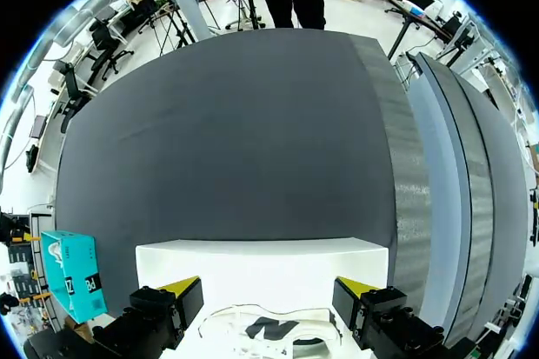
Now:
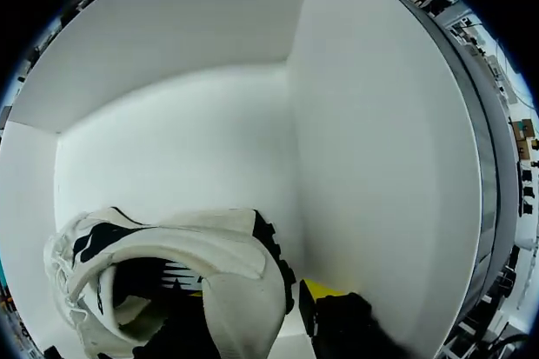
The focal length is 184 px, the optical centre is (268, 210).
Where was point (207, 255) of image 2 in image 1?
[325, 334]
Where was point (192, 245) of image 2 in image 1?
[320, 332]
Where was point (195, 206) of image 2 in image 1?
[305, 307]
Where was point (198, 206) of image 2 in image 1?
[306, 307]
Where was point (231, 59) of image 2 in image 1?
[325, 239]
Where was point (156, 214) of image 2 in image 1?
[285, 309]
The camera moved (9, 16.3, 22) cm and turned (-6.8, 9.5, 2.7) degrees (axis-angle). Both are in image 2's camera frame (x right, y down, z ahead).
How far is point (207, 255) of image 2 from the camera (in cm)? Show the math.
Same point in image 1: (325, 334)
Lens distortion: too large to triangulate
Depth by eye ≈ 7.6 cm
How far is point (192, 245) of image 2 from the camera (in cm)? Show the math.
Same point in image 1: (320, 332)
Lens distortion: too large to triangulate
Depth by eye ≈ 8.0 cm
